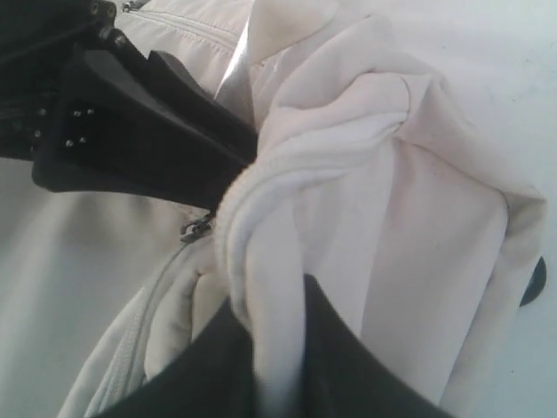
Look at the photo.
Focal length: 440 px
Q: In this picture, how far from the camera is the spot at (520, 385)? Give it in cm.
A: 19.2 cm.
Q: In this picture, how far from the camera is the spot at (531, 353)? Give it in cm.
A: 19.4 cm.
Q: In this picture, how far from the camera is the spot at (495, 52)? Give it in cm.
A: 26.2 cm.
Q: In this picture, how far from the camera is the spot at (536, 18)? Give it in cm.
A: 25.9 cm.
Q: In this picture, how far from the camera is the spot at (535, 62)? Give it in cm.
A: 24.9 cm.
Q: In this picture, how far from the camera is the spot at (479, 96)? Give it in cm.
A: 25.4 cm.
